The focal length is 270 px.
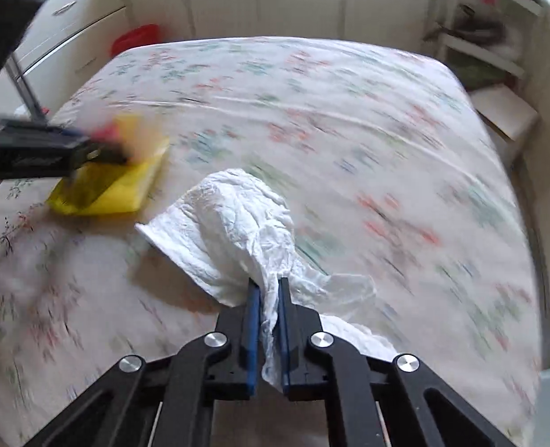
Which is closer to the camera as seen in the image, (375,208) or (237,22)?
(375,208)

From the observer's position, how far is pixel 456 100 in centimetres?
21.4

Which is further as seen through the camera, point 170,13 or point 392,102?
point 170,13

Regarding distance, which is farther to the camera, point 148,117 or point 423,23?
point 423,23

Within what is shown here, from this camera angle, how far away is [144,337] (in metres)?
0.117

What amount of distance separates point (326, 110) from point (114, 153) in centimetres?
16.3

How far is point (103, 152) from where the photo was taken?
0.150m

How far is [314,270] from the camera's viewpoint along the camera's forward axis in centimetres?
13.2

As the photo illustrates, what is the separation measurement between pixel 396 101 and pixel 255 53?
6.82 inches

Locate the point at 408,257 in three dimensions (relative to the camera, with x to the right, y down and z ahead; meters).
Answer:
(0.071, 0.018, 0.133)

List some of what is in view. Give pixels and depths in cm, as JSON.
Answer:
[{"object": "crumpled white tissue", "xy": [225, 234], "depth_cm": 13.0}]

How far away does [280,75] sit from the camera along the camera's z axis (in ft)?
0.797

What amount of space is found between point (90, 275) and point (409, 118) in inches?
10.25

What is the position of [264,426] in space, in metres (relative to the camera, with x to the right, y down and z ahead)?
(-0.004, 0.087, 0.093)

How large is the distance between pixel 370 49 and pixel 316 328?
1.097 ft

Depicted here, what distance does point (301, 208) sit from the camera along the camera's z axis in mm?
155

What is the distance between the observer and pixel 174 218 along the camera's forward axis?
144 millimetres

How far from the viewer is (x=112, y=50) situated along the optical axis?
0.999 meters
